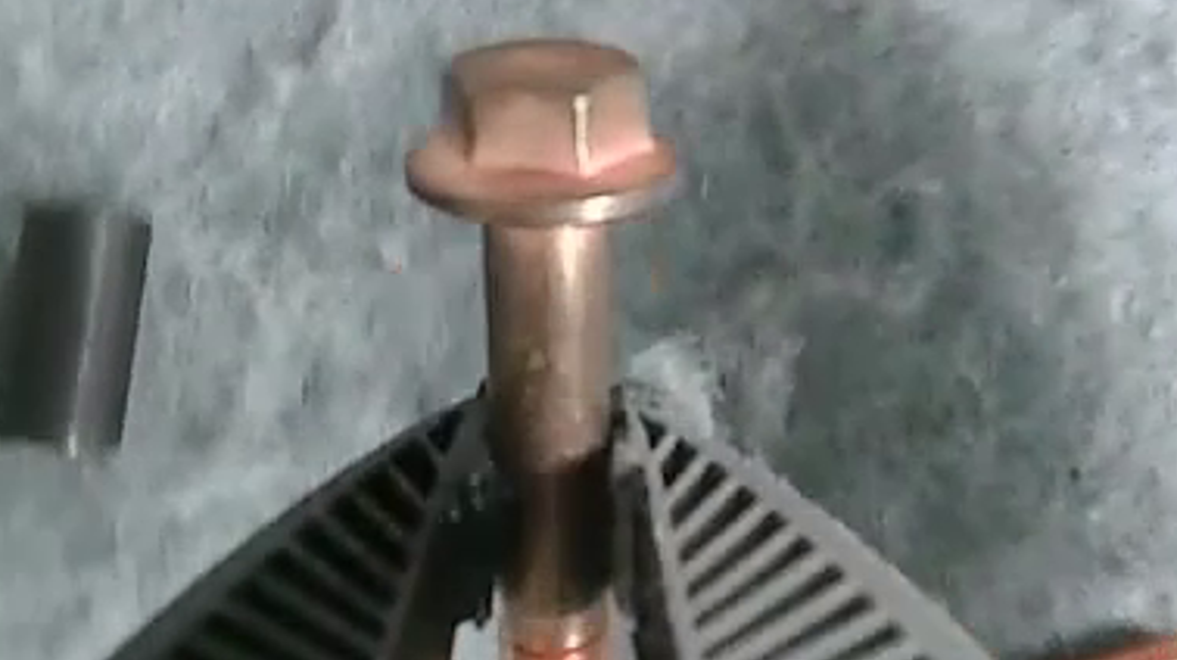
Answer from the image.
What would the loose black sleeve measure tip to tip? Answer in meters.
0.039 m

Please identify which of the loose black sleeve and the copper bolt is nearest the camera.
the copper bolt

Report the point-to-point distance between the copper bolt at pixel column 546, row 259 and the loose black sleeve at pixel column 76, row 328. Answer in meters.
0.131 m

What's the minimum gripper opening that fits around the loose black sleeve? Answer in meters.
0.020 m

